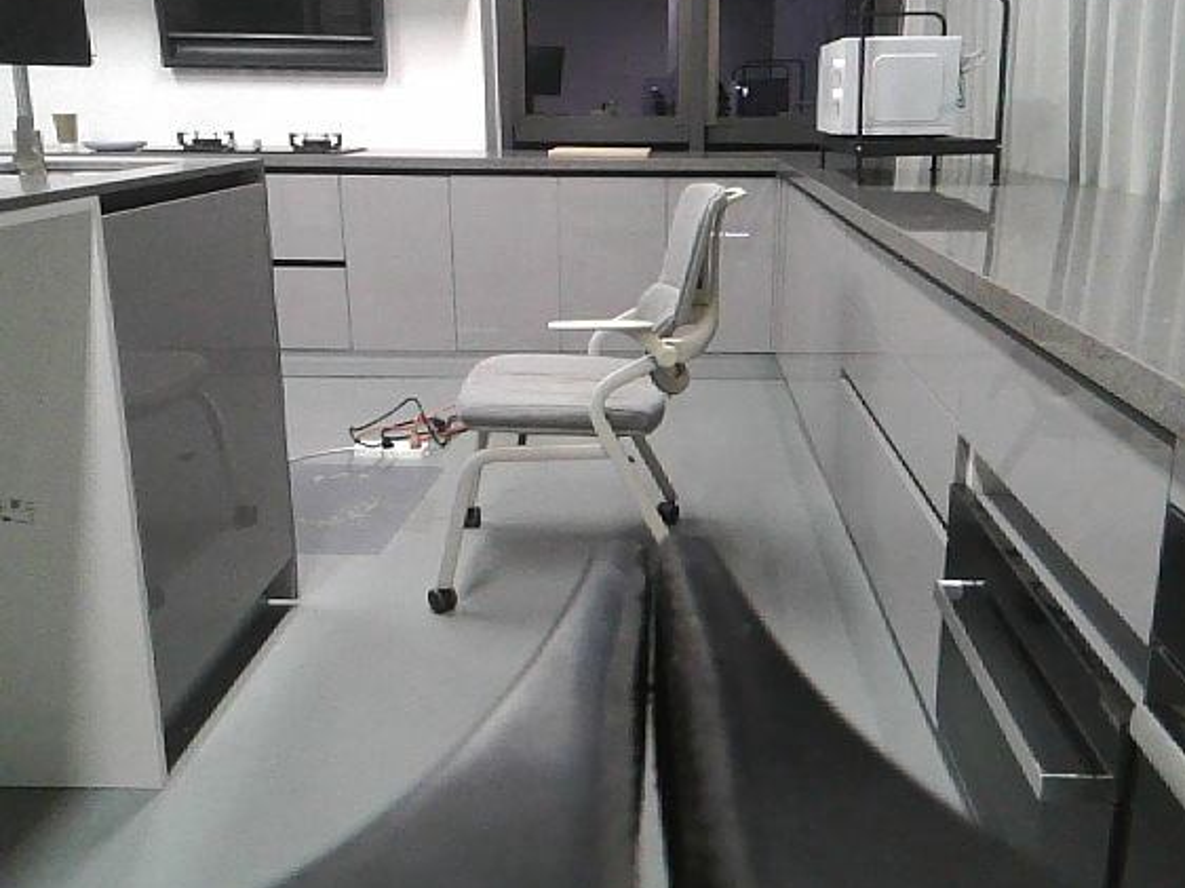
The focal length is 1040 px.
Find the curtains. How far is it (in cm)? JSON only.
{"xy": [1139, 49], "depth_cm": 233.5}
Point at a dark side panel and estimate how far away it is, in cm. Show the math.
Location: (201, 431)
Endpoints: (182, 189), (227, 687)
Size in pixels = √((227 - 182)² + (687 - 189)²) = 500 px
Physical size ≈ 88.6 cm
Distance from the camera = focal length · physical size / size in pixels = 1040 · 88.6 / 500 = 184.3 cm
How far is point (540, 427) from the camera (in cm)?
215.2
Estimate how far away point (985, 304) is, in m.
1.253
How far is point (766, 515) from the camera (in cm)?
271.2
